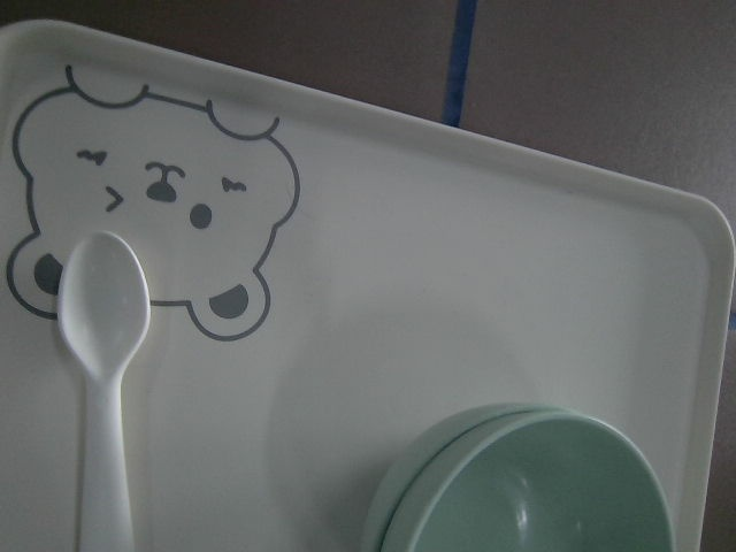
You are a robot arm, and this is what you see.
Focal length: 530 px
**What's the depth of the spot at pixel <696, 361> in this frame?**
31.9 centimeters or so.

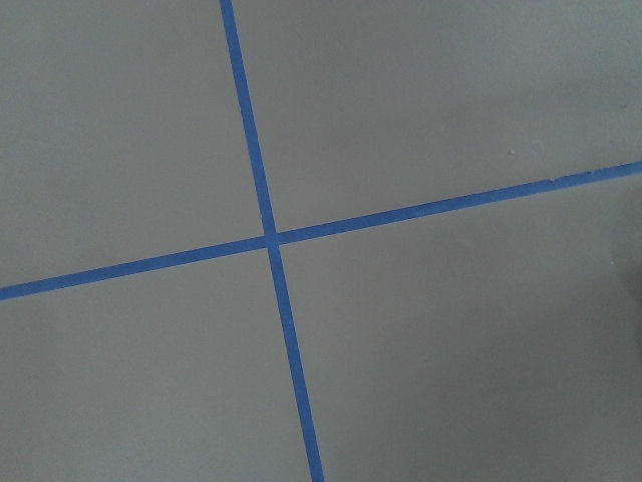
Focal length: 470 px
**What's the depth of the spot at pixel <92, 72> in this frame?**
38.5 centimeters or so.

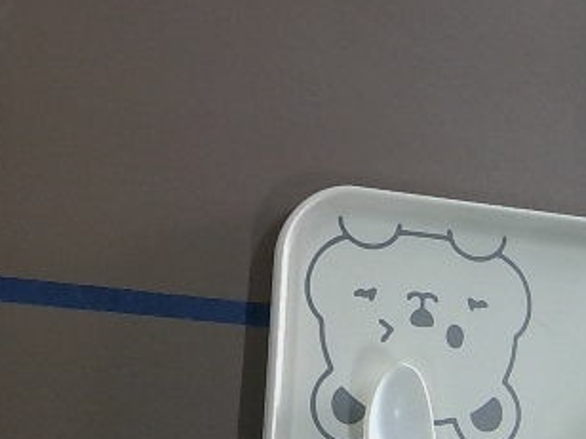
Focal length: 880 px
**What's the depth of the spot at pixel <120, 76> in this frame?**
36.6 centimeters or so.

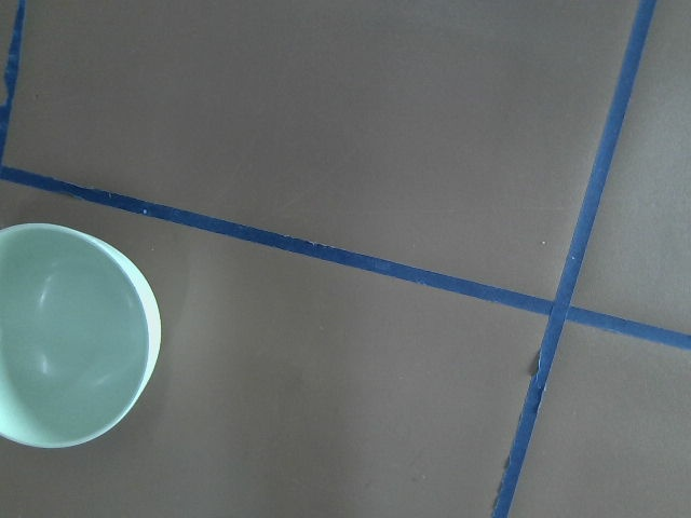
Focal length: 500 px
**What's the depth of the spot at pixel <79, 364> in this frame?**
34.2 centimeters or so.

